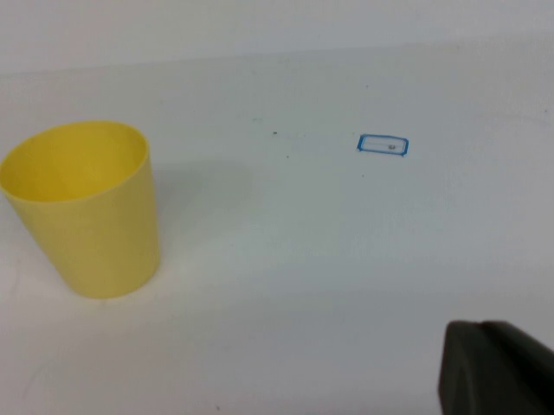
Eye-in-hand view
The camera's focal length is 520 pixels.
Operator: Identify whichever of the surface at column 16, row 182 and the surface at column 491, row 33 lies farther from the camera.
Robot: the surface at column 491, row 33
Operator: Identify whichever of the surface at column 410, row 299 and the surface at column 278, row 93 lies farther from the camera.
Robot: the surface at column 278, row 93
Operator: Identify whichever of the surface at column 341, row 102 and the surface at column 283, row 348 lies farther from the camera.
Robot: the surface at column 341, row 102
Operator: So how far is the surface at column 341, row 102 from the surface at column 16, row 182? Give it in cm. Say it as you would aloud.
Robot: twenty-nine centimetres
Operator: How far is the surface at column 124, row 334 from where the picture was taken? Give it in cm. Say it as you would aloud.
Robot: thirty-one centimetres
Operator: Say how far the surface at column 410, row 299 is from the surface at column 124, row 334. Give it in cm. Say it as you would aloud.
Robot: seventeen centimetres
